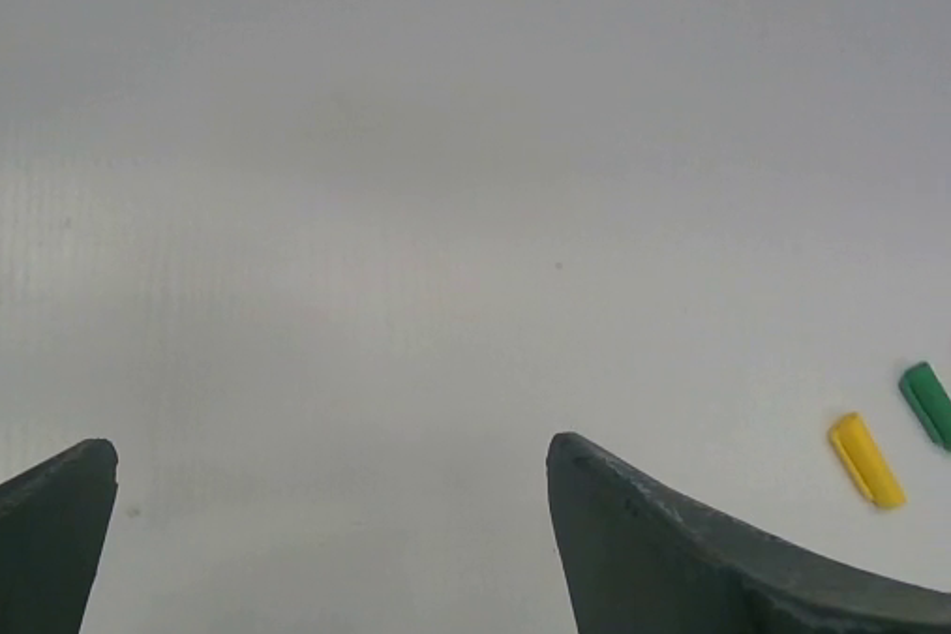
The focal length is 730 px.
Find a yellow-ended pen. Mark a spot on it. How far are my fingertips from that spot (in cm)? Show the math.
Where the fingertips would meet: pixel (329, 452), depth: about 14.8 cm
Yellow-ended pen: pixel (850, 436), depth: about 30.7 cm
Forward = object depth - fingertip depth = 30.7 - 14.8 = 15.9 cm
Right of the fingertips: about 21.2 cm
Down from the fingertips: about 2.1 cm
Straight-line distance = sqrt(forward^2 + right^2 + down^2) = sqrt(15.9^2 + 21.2^2 + 2.1^2) = 26.6 cm
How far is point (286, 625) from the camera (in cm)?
23.9
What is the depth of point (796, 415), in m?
0.31
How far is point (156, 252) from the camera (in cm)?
25.6
